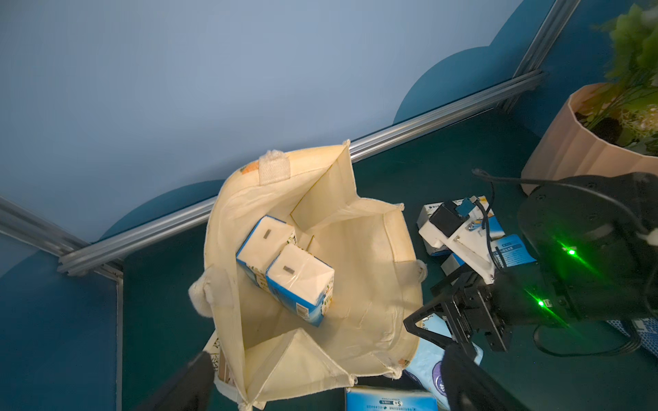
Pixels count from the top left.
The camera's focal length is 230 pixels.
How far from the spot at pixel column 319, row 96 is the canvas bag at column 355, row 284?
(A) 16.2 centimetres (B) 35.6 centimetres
B

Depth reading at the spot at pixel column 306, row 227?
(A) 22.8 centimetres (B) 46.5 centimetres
B

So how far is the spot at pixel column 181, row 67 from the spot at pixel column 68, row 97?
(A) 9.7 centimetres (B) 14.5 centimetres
B

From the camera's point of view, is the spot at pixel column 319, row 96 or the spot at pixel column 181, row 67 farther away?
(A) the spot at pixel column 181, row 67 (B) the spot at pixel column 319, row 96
B

